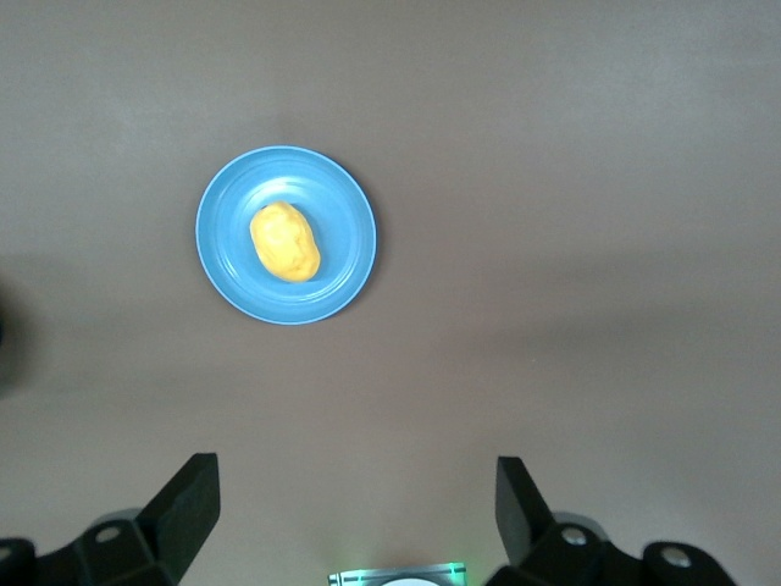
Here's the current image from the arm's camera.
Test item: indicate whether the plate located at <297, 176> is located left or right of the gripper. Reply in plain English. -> With respect to the fingers, the plate located at <297, 176> is located on the left.
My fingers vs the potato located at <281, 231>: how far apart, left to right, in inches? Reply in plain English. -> Centering the tool tip on the potato located at <281, 231> calls for a sideways translation of 4 inches left.
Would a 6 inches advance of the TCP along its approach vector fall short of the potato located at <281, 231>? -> yes
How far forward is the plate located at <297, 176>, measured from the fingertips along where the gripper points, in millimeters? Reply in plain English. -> The plate located at <297, 176> lies ahead of the gripper tips, along the gripper axis, by 377 millimeters.
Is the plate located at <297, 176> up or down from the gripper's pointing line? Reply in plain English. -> To aim directly at the plate located at <297, 176>, the end effector must shift, in its own frame, up.
